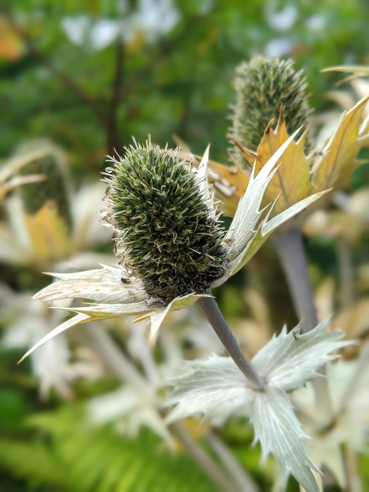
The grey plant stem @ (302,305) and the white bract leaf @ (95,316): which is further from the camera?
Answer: The grey plant stem
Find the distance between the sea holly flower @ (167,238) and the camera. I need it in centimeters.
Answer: Around 14.2 cm
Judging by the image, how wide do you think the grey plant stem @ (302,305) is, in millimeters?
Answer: Around 6 mm
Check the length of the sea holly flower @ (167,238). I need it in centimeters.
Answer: Around 8.8 cm
